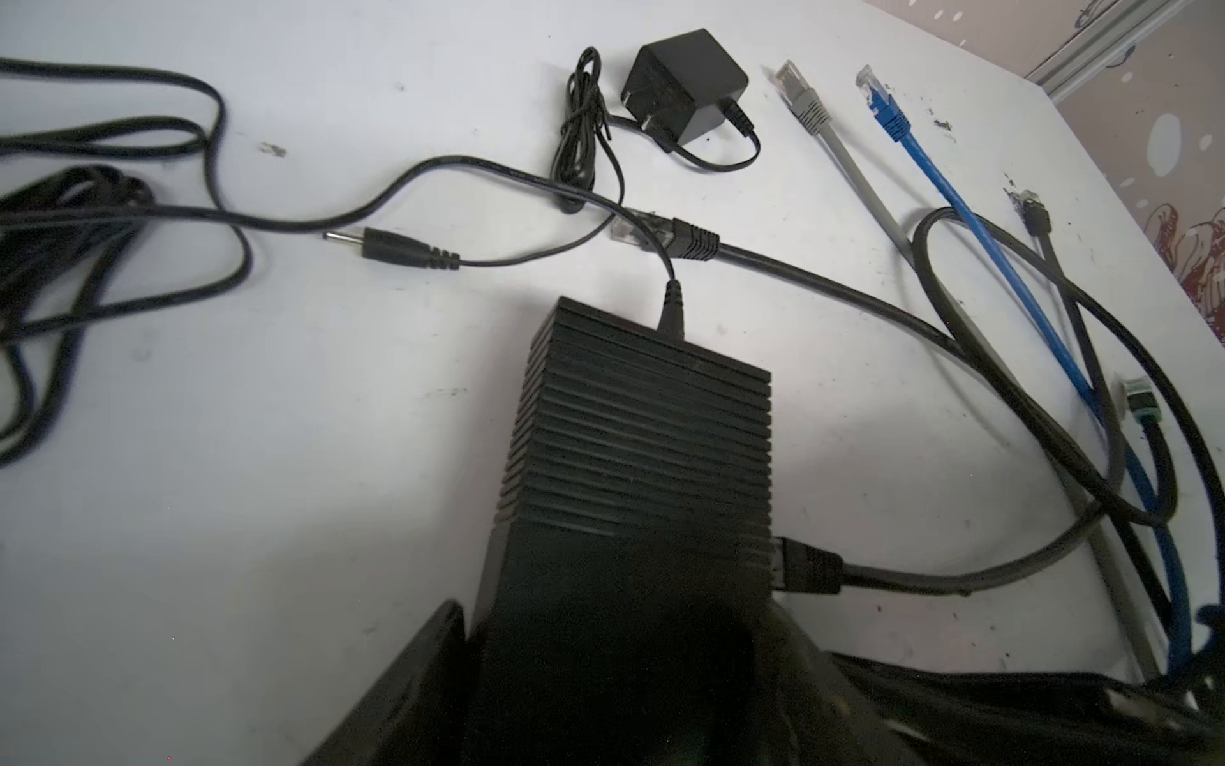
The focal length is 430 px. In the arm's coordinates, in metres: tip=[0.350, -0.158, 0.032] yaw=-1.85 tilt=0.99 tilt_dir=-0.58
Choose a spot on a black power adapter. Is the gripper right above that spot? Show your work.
Black power adapter: at (686, 87)
Going straight down, the gripper lands at: (606, 622)
Error right in the image ≈ 0.032 m
Error up in the image ≈ 0.181 m
Image right, in the arm's axes = (cos(yaw), sin(yaw)) = (cos(-1.85), sin(-1.85)) = (-0.276, -0.961)
Image up, in the arm's axes = (-sin(yaw), cos(yaw)) = (0.961, -0.276)
Move = error right · image right + error up · image up = 0.032 · (-0.276, -0.961) + 0.181 · (0.961, -0.276) = (0.165, -0.081) m
Target = tip + move = (0.350, -0.158) + (0.165, -0.081) = (0.515, -0.239) m
Distance to move = √(0.165² + (-0.081)²) = 0.184 m
Lined up (within 0.02 m)? 0.184 ≥ 0.02, so no
